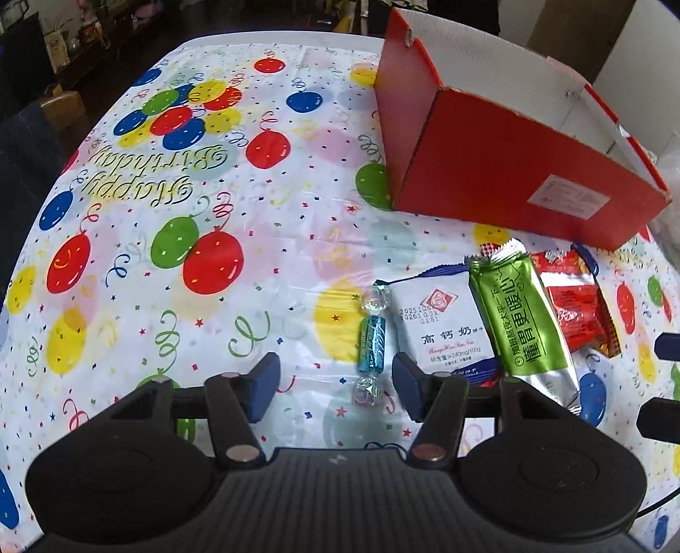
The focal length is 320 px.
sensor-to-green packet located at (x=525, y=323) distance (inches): 6.8
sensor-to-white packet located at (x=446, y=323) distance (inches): 7.1
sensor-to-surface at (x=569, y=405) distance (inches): 5.7
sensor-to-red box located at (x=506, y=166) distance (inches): 7.1
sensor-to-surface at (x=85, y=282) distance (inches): 7.0
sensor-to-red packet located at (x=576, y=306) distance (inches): 7.2
